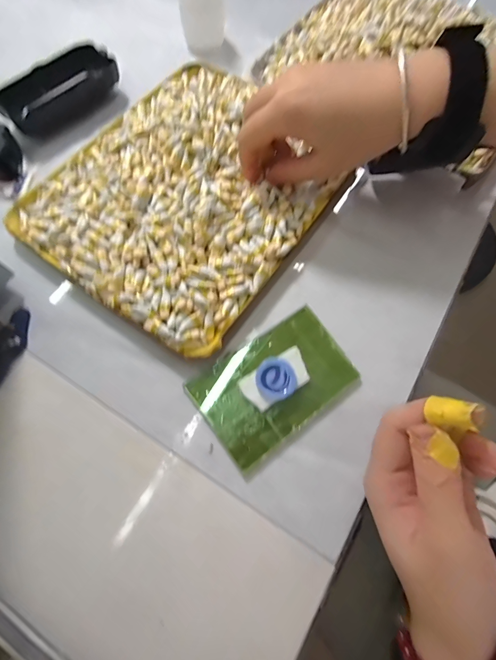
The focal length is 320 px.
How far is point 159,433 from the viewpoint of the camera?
21.2 cm

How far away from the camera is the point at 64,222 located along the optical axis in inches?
9.83

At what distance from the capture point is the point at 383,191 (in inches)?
11.07

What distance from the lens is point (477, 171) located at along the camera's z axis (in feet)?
0.909

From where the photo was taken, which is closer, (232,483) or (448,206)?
(232,483)

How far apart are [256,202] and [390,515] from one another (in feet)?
0.729

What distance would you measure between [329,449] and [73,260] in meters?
0.223

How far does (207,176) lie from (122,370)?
16.5 centimetres

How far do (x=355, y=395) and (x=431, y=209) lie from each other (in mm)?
173

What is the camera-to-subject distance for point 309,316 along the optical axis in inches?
9.26

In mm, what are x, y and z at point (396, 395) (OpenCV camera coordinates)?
(101, 44, 221)

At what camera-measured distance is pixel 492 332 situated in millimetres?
1109

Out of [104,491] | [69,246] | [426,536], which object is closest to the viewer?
[426,536]

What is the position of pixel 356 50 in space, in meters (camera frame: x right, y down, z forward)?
(0.101, -0.260, 0.301)

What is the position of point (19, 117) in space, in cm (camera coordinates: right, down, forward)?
(-19.7, -18.4, 27.9)

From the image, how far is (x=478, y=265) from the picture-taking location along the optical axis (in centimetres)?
106.4

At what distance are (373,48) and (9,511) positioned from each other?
0.461 metres

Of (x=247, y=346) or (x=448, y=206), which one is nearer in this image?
(x=247, y=346)

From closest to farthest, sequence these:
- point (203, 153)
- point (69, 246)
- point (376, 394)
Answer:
point (376, 394) → point (69, 246) → point (203, 153)

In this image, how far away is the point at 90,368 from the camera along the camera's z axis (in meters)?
0.227

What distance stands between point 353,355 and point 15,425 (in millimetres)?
231

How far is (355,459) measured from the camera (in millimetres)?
206

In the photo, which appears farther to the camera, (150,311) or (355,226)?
(355,226)
